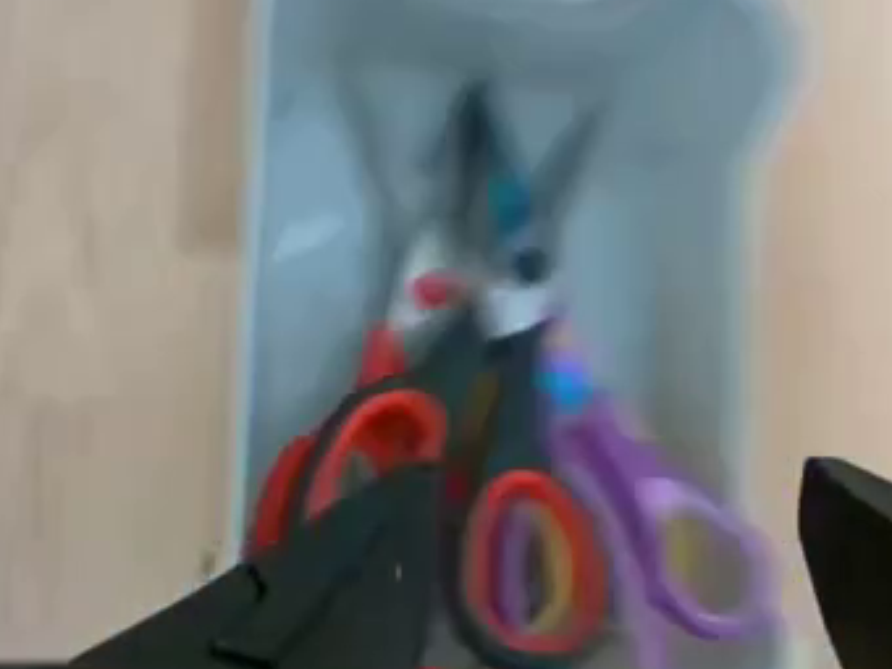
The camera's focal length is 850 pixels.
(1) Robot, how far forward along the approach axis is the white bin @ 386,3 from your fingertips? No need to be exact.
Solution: The remaining forward travel before the fingers are even with the white bin @ 386,3 is 0.14 meters.
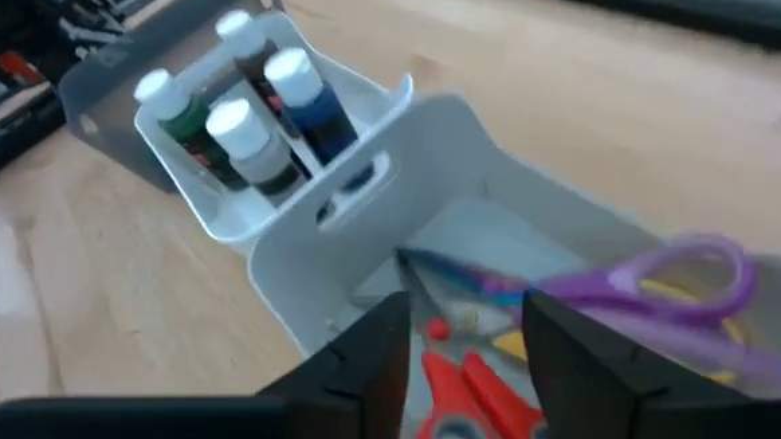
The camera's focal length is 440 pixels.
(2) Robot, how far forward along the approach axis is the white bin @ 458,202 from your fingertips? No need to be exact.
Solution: The remaining forward travel before the fingers are even with the white bin @ 458,202 is 0.17 meters.
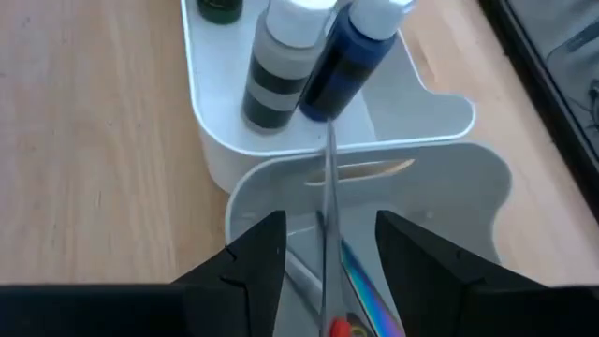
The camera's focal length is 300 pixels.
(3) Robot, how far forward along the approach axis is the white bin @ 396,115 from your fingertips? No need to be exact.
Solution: The remaining forward travel before the fingers are even with the white bin @ 396,115 is 0.11 meters.
